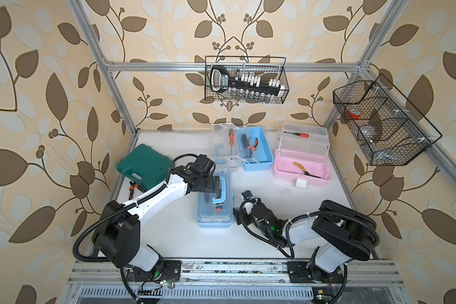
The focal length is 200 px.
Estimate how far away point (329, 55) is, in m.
0.910
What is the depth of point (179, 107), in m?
1.132
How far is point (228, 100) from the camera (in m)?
1.117
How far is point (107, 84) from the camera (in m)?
0.990
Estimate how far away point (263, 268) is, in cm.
76.5
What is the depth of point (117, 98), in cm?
105.3
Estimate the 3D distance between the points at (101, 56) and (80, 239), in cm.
81.7
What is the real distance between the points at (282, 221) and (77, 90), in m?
0.927
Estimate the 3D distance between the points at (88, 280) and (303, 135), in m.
1.129
